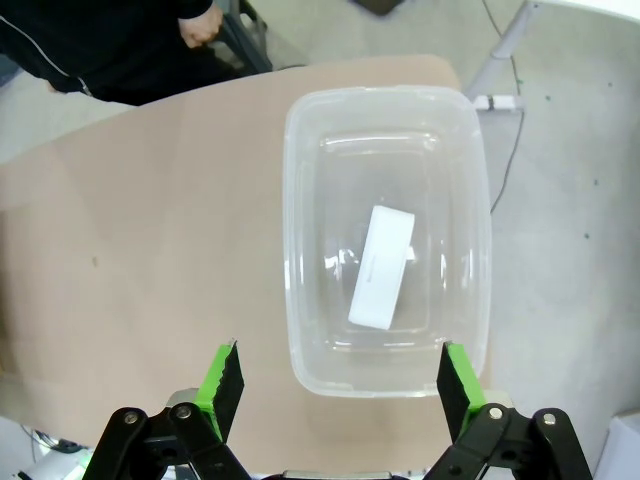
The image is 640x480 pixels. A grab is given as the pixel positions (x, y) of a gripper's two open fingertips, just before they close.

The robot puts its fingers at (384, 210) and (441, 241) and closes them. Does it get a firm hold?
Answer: No

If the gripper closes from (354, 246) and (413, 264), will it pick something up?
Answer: Yes

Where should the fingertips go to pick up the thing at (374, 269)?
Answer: [[352, 260], [409, 273]]

